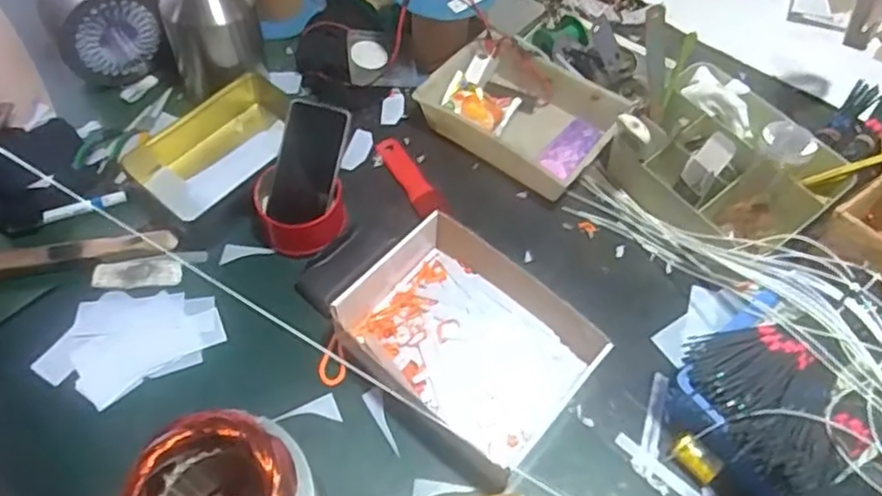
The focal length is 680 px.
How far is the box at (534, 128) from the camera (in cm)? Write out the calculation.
Endpoints: (443, 64), (596, 157)
Real size ~ 24.3 cm
Apparent size = sqrt((596 - 443)**2 + (157 - 64)**2) = 179 px
Depth = focal length * real size / apparent size = 680 * 24.3 / 179 = 92.3 cm
